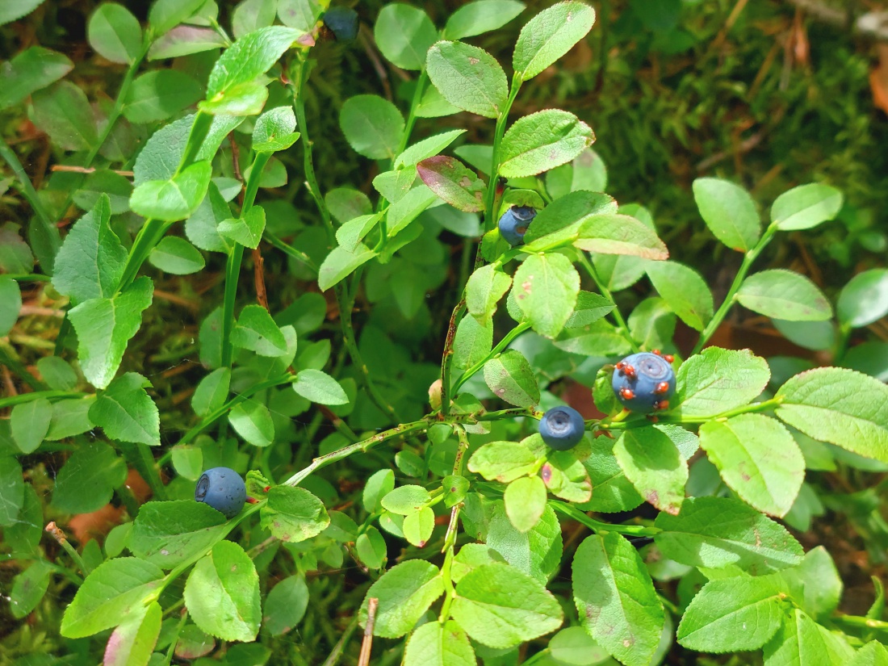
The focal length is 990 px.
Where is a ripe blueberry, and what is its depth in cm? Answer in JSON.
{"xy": [644, 382], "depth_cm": 12.8}
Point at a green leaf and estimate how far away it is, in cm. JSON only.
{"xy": [726, 536], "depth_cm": 14.3}
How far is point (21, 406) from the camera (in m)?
0.152
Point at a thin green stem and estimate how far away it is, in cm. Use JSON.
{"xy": [353, 450], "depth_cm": 15.4}
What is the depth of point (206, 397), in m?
0.163
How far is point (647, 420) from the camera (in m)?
0.133
